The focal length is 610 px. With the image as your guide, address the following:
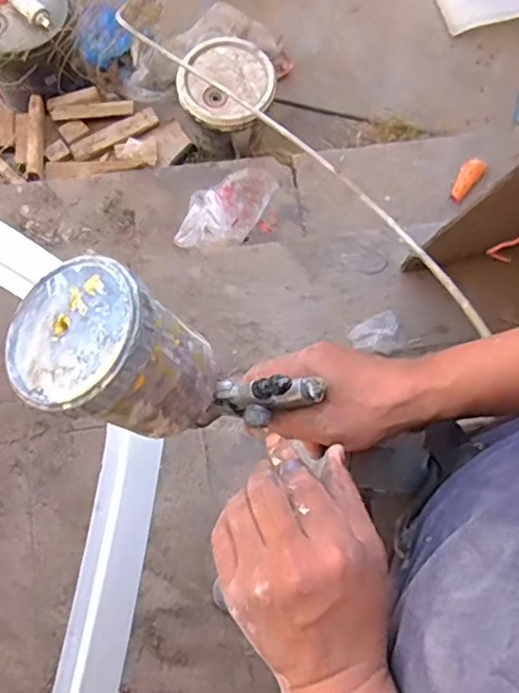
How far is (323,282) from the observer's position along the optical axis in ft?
4.88

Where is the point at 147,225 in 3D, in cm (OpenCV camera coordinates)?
(-30.3, -32.6, 162.0)

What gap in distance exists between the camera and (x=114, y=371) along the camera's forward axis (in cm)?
34.0

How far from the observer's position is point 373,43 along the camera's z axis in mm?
1859

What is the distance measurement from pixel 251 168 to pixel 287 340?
53.6 cm

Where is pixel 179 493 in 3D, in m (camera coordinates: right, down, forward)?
(-0.179, 0.322, 1.376)

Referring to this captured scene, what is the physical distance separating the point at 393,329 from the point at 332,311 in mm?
148

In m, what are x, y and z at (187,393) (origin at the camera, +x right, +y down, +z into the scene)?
(-0.048, 0.031, 0.414)

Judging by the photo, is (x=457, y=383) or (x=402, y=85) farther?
(x=402, y=85)

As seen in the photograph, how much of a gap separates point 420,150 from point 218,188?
60.0 cm

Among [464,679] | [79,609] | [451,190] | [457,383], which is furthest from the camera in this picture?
[451,190]

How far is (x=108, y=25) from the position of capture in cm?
176.5

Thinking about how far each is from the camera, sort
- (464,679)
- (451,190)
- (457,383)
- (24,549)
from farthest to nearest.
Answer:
1. (451,190)
2. (24,549)
3. (457,383)
4. (464,679)

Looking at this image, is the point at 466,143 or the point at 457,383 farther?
the point at 466,143

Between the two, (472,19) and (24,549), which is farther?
(472,19)

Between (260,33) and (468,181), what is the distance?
0.73 m

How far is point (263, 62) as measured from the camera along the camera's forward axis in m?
1.64

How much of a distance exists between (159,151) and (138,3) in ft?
1.74

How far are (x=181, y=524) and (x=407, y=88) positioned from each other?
1413 mm

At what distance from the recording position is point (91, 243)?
5.267 ft

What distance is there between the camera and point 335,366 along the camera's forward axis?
0.48 meters

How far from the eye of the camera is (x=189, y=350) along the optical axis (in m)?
0.42

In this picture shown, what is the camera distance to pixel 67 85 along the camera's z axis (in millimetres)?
1839
